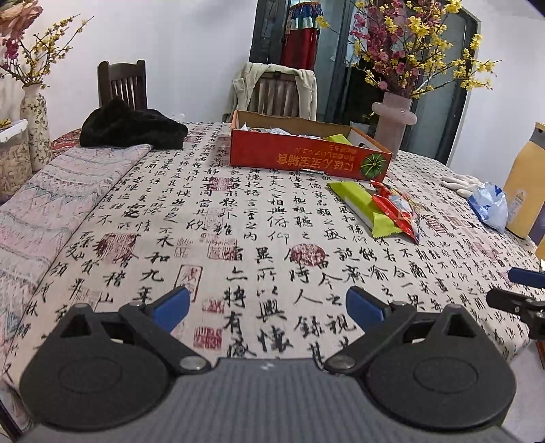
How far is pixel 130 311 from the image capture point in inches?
3.27

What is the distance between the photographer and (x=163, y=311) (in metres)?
0.105

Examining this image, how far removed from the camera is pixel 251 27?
1.542 meters

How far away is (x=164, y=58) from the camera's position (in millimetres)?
1329

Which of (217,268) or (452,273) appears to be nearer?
(217,268)

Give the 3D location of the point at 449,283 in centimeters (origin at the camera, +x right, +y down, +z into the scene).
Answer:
(23.6, 7.4, 26.4)

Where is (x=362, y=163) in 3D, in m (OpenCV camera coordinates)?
(0.188, -0.126, 0.473)

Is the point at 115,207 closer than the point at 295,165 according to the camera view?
Yes

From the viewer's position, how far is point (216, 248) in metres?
0.267

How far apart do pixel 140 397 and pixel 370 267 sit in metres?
0.276

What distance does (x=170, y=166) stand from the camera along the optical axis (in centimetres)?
43.2

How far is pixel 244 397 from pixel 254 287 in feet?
0.608

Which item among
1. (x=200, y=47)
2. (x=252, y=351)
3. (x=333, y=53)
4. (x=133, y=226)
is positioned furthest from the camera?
(x=333, y=53)

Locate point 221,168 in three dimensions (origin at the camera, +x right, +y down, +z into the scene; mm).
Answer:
(-83, -103, 445)

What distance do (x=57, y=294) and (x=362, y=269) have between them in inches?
12.73

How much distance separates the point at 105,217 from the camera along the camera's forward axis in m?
0.280

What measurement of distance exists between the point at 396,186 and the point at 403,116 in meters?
0.286

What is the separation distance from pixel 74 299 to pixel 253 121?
0.573 metres

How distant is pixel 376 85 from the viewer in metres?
0.740

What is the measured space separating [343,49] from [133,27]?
1879mm

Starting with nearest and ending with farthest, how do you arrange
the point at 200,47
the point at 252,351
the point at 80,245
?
the point at 252,351, the point at 80,245, the point at 200,47

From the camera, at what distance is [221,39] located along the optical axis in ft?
5.062
